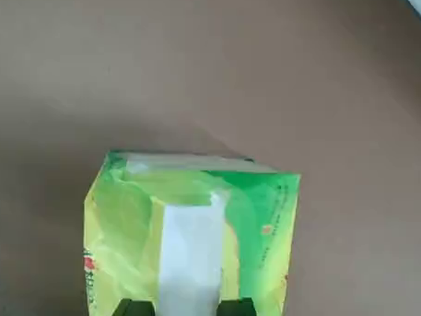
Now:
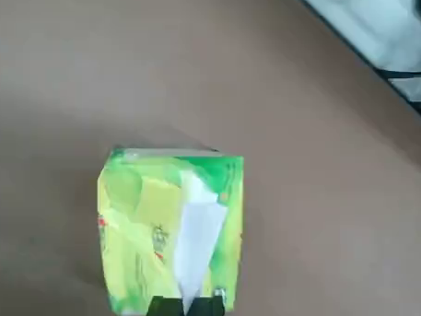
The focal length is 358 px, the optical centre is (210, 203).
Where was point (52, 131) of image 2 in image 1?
[20, 126]
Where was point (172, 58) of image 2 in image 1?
[197, 29]
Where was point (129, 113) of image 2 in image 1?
[133, 105]
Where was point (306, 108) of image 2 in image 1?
[368, 107]
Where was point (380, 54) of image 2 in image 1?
out of view
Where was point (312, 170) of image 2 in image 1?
[370, 189]
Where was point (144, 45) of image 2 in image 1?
[158, 8]
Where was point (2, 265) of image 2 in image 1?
out of view
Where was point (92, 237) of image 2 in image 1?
[76, 276]
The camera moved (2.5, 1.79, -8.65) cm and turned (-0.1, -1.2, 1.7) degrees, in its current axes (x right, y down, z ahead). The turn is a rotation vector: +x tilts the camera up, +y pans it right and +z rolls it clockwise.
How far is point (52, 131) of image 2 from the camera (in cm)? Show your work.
In image 1: (20, 126)
Lens distortion: small
Without the rotation = (20, 126) rotated by (0.1, 1.2, -1.7) degrees = (27, 132)
Shift in x = 27 - 52 = -25 px
Pixels from centre = 27 - 210 = -183 px
Depth = (focal length * move right - pixels from centre * move ahead) / shift = (358 * 2.5 - (-183) * (-8.65)) / (-25) = (895 - 1582.95) / (-25) = -687.95 / (-25) = 27.5 cm
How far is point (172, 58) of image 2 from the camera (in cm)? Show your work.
In image 1: (197, 29)
Lens distortion: small
Without the rotation = (197, 29) rotated by (0.1, 1.2, -1.7) degrees = (199, 29)
Shift in y = 29 - 58 = -29 px
Pixels from centre = 29 - 203 = -174 px
Depth = (focal length * move down - pixels from centre * move ahead) / shift = (358 * 1.79 - (-174) * (-8.65)) / (-29) = (640.82 - 1505.1) / (-29) = -864.28 / (-29) = 29.8 cm
